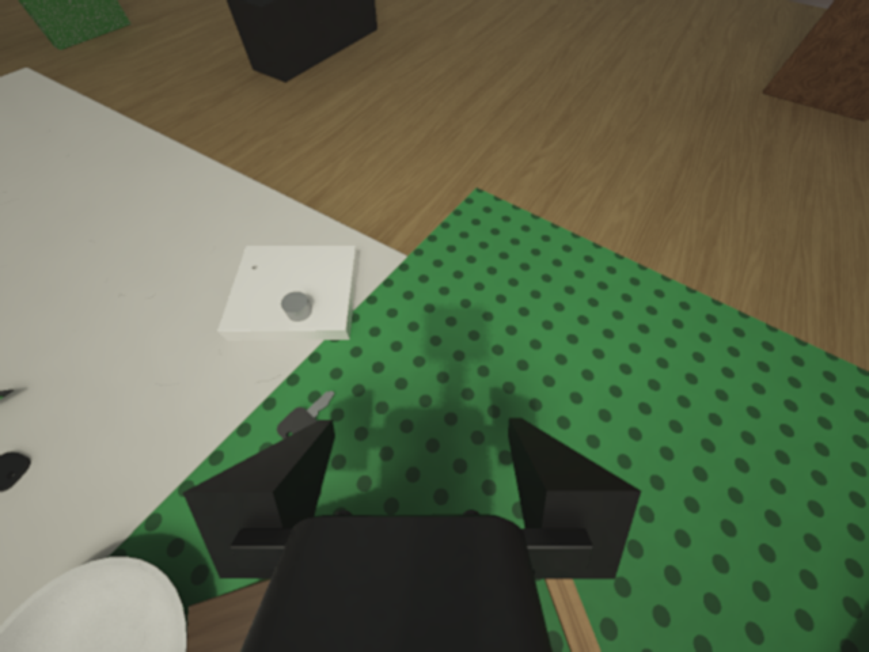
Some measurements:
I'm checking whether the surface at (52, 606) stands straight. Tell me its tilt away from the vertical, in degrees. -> 39
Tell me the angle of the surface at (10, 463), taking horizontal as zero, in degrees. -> 0
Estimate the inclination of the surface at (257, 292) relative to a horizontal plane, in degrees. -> 0
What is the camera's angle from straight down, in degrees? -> 30
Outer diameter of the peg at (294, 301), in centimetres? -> 1.8
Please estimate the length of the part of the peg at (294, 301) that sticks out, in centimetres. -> 1.2
